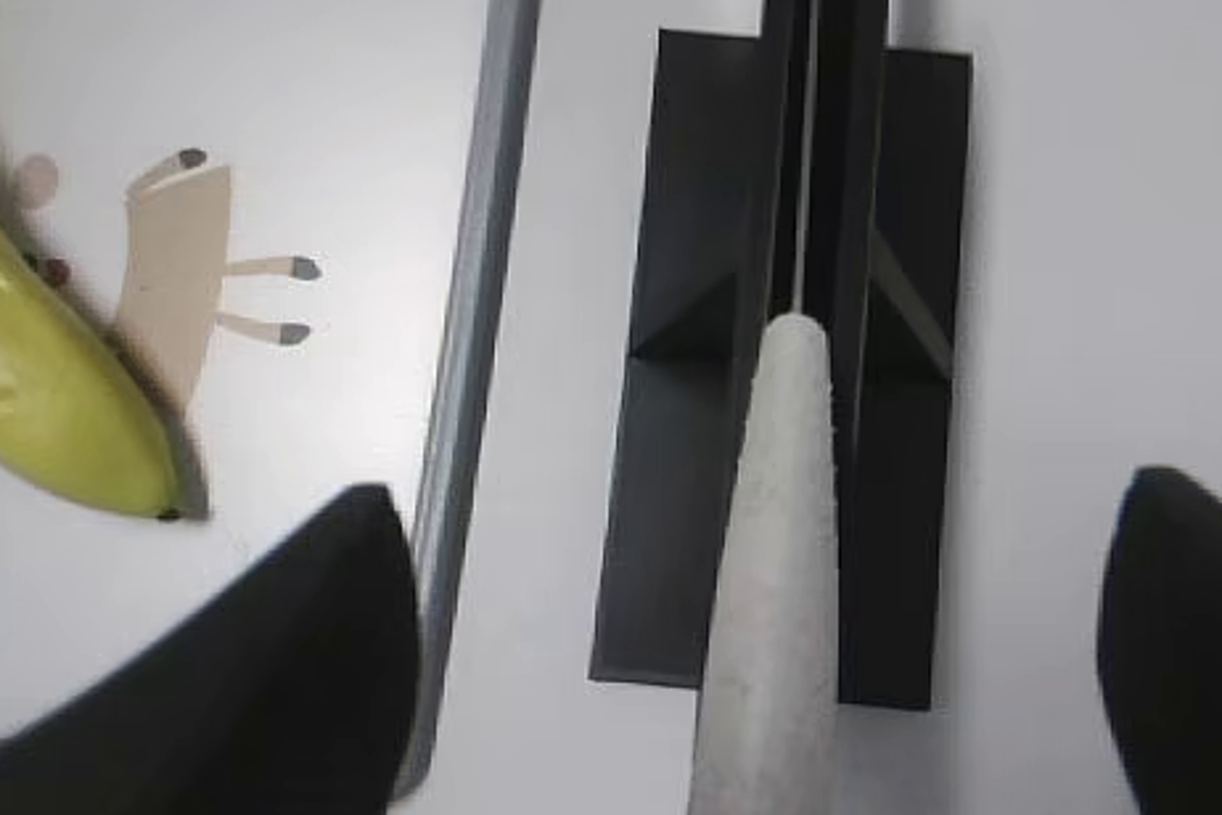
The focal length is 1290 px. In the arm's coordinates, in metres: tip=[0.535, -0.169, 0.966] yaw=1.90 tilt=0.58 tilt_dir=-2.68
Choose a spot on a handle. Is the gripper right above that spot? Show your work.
Handle: at (771, 625)
Spot straight below the gripper: (792, 558)
Error right in the image ≈ -0.003 m
Error up in the image ≈ -0.008 m
Image right, in the arm's axes = (cos(yaw), sin(yaw)) = (cos(1.90), sin(1.90)) = (-0.323, 0.946)
Image up, in the arm's axes = (-sin(yaw), cos(yaw)) = (-0.946, -0.323)
Move = error right × image right + error up × image up = -0.003 × (-0.323, 0.946) + (-0.008) × (-0.946, -0.323) = (0.009, 0.000) m
Target = tip + move = (0.535, -0.169) + (0.009, 0.000) = (0.544, -0.169) m
Distance to move = √(0.009² + 0.000²) = 0.009 m
Lined up (within 0.02 m)? 0.009 < 0.02, so yes
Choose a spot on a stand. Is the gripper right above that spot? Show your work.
Stand: at (778, 252)
Spot straight below the gripper: (792, 558)
Error right in the image ≈ -0.002 m
Error up in the image ≈ 0.044 m
Image right, in the arm's axes = (cos(yaw), sin(yaw)) = (cos(1.90), sin(1.90)) = (-0.323, 0.946)
Image up, in the arm's axes = (-sin(yaw), cos(yaw)) = (-0.946, -0.323)
Move = error right × image right + error up × image up = -0.002 × (-0.323, 0.946) + 0.044 × (-0.946, -0.323) = (-0.041, -0.016) m
Target = tip + move = (0.535, -0.169) + (-0.041, -0.016) = (0.494, -0.185) m
Distance to move = √((-0.041)² + (-0.016)²) = 0.044 m
Lined up (within 0.02 m)? 0.044 ≥ 0.02, so no
